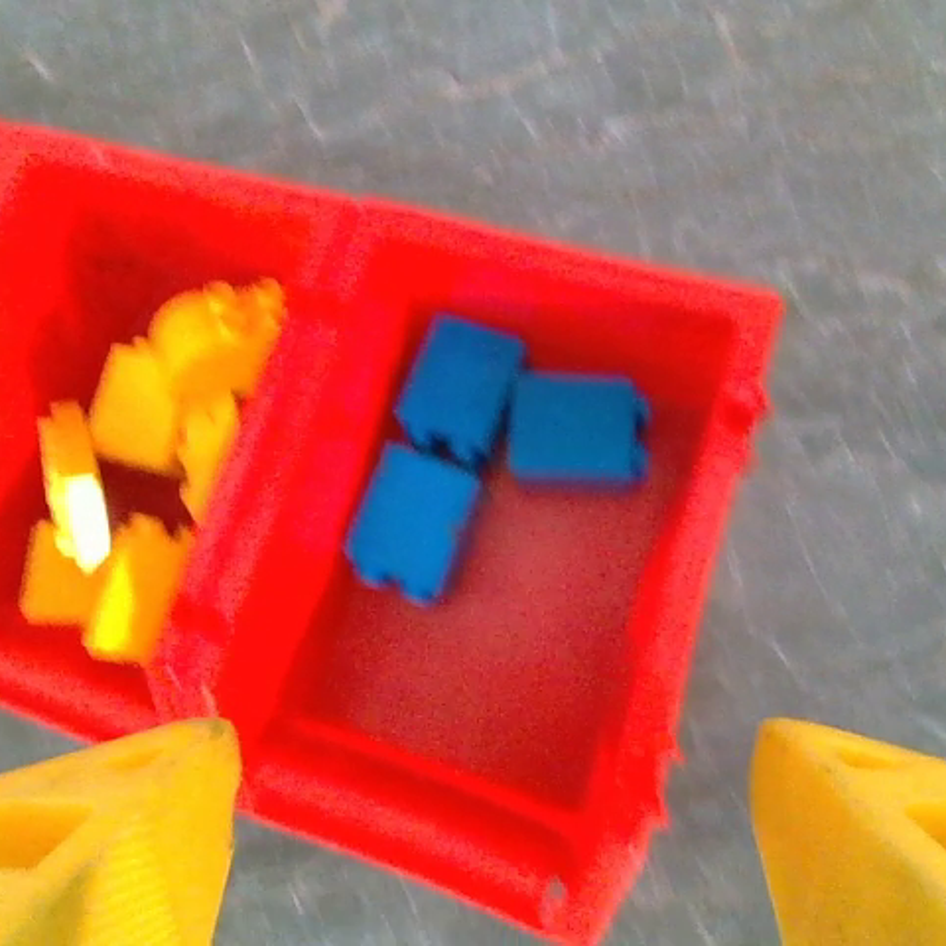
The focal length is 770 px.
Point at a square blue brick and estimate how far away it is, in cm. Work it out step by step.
Location: (576, 424)
Edge pixels: (509, 429), (641, 429)
Size in the image = 641 − 509 = 132 px
Actual size ≈ 4.1 cm
Distance = focal length × actual size / size in the image = 770 × 4.1 / 132 = 23.9 cm
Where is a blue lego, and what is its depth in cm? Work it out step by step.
Location: (414, 513)
Edge pixels: (389, 581), (435, 460)
Size in the image = √((435 − 389)² + (581 − 460)²) = 129 px
Actual size ≈ 4.0 cm
Distance = focal length × actual size / size in the image = 770 × 4.0 / 129 = 23.9 cm
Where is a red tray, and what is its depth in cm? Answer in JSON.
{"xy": [475, 743], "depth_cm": 25.4}
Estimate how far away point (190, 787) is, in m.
0.079
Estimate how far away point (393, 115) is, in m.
0.316
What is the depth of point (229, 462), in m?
0.206
